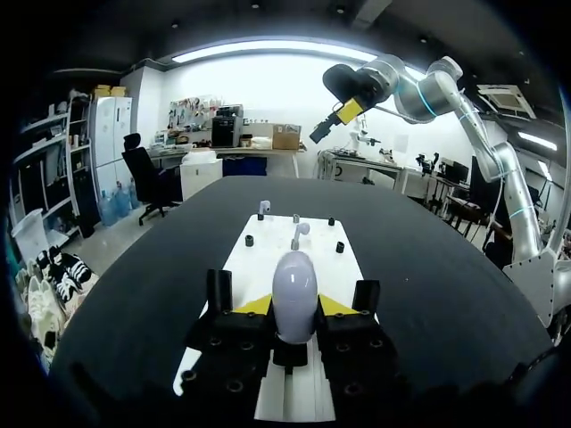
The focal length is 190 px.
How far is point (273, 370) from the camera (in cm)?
10.2
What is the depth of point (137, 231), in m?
1.59
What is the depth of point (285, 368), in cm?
10.1
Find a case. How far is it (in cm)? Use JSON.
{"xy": [295, 280], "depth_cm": 9.4}
